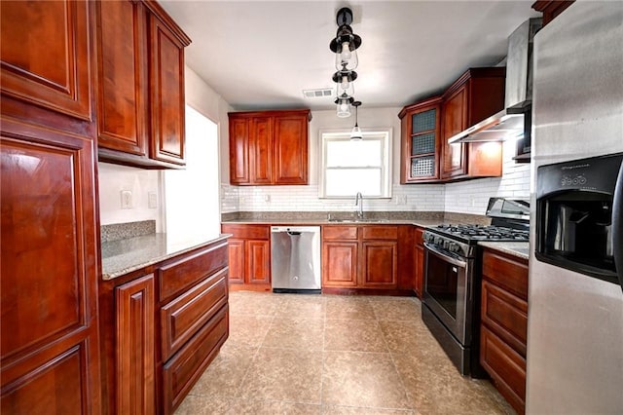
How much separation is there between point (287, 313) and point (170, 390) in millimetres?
1481

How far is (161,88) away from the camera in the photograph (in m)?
1.62

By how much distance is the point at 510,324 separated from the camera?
1448mm

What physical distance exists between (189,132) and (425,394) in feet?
11.0

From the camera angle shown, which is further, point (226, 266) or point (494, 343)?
point (226, 266)

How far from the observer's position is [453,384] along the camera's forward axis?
169cm

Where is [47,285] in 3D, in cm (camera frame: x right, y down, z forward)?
(-81, 24, 79)

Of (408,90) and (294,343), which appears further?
(408,90)

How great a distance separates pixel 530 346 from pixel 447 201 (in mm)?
2722

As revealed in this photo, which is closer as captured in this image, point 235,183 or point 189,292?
point 189,292

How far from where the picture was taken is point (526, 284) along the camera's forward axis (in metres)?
1.35

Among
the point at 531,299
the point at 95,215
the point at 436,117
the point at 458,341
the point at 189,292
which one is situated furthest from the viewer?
the point at 436,117

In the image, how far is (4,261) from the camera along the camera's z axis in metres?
0.69

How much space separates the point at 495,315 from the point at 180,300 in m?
1.88

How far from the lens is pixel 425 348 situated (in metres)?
2.09

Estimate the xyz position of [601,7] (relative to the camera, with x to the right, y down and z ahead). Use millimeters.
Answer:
(907, -626, 802)

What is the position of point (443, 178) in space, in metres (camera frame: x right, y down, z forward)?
(1.56, -0.34, 3.03)

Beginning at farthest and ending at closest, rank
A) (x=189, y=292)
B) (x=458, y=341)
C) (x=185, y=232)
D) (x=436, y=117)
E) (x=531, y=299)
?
(x=436, y=117), (x=185, y=232), (x=458, y=341), (x=189, y=292), (x=531, y=299)

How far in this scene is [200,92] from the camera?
2811 mm

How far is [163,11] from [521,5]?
91.5 inches

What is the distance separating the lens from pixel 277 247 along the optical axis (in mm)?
3287

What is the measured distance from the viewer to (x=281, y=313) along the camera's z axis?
2.74 meters

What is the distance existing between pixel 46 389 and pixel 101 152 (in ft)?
3.31
